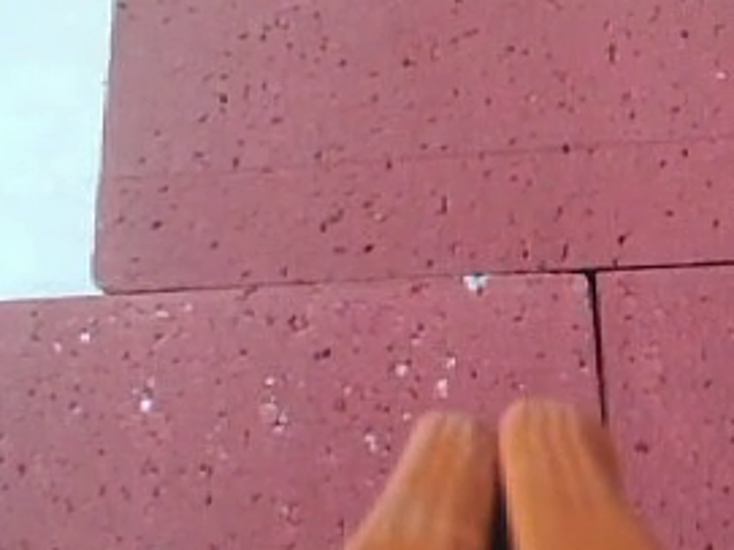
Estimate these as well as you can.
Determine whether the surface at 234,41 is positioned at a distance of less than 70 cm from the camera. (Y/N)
Y

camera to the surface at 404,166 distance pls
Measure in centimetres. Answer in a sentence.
The range from the camera to the surface at 404,166 is 29.5 cm.

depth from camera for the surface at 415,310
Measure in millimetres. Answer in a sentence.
The camera is separated from the surface at 415,310 by 284 mm.

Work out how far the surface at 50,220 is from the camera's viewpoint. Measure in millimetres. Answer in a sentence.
In camera coordinates, the surface at 50,220 has a depth of 369 mm.

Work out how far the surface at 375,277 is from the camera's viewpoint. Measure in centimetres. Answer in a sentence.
The estimated depth of the surface at 375,277 from the camera is 29.0 cm.

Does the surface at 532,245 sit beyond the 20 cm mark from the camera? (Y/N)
Y

